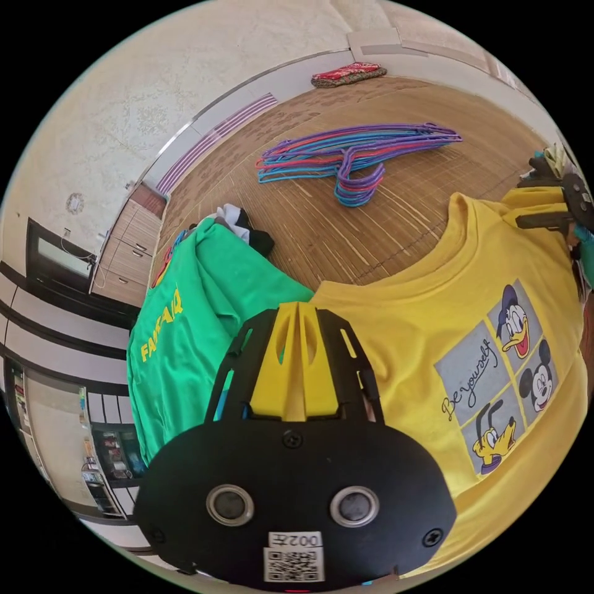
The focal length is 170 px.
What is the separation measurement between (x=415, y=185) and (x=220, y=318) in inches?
18.09

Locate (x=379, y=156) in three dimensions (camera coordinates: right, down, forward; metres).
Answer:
(0.186, -0.334, 0.293)

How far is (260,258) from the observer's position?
0.32 m

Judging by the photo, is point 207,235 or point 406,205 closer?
point 406,205

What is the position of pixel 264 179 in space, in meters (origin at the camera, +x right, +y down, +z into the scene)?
(-0.117, -0.416, 0.503)

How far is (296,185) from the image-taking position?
42.0 centimetres

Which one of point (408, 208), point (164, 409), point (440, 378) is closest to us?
point (440, 378)

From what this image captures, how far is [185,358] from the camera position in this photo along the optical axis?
33.0 cm

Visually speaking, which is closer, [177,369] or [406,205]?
[406,205]

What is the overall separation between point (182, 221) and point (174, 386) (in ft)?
3.01

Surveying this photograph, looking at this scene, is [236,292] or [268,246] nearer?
[236,292]

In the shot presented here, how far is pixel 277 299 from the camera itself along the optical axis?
0.28m

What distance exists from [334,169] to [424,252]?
0.936ft

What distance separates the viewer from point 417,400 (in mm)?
161

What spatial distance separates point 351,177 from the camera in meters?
0.34

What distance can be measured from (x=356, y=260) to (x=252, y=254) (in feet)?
0.62

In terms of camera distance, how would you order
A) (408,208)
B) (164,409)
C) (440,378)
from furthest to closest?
(164,409) > (408,208) > (440,378)

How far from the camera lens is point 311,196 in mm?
380

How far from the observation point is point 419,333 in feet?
0.63

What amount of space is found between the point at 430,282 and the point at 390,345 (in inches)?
4.33

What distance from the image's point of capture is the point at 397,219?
0.882 ft

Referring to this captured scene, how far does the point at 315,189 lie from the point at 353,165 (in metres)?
0.11

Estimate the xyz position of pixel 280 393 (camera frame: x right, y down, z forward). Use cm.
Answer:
(-0.8, 3.8, 6.6)
